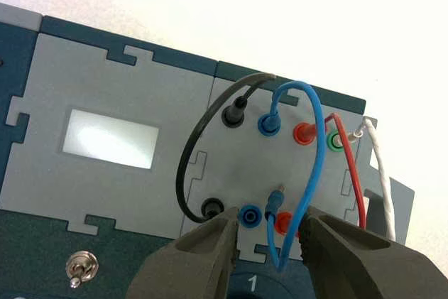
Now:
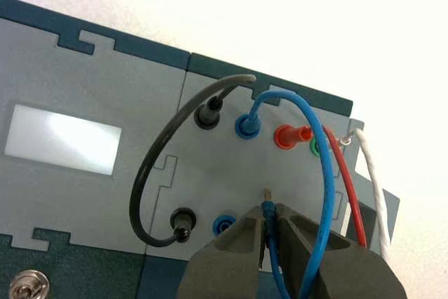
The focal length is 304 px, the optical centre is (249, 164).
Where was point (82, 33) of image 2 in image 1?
[126, 47]
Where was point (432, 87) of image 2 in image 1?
out of view
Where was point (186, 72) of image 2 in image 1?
[214, 77]
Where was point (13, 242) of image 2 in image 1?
[69, 226]
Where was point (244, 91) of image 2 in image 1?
[266, 93]
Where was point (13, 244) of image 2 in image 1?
[69, 228]
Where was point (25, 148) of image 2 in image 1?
[79, 146]
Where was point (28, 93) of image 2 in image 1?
[82, 99]
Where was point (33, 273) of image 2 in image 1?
[85, 253]
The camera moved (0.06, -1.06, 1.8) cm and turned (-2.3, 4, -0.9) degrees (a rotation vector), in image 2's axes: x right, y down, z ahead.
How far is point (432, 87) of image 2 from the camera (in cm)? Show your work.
In image 1: out of view, so can't triangulate
Depth ≈ 29.9 cm
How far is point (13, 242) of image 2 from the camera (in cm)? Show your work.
In image 1: (69, 226)
Lens distortion: small
Without the rotation = (69, 226) rotated by (2.3, -4, 0.9) degrees = (40, 213)
Disparity in y = 213 - 242 = -29 px
Pixels from centre = 213 - 164 = 49 px
Depth = (focal length · move down - pixels from centre · move ahead) / disparity = (304 · (-1.06) - 49 · 1.8) / (-29) = (-322.24 - 88.2) / (-29) = -410.44 / (-29) = 14.2 cm
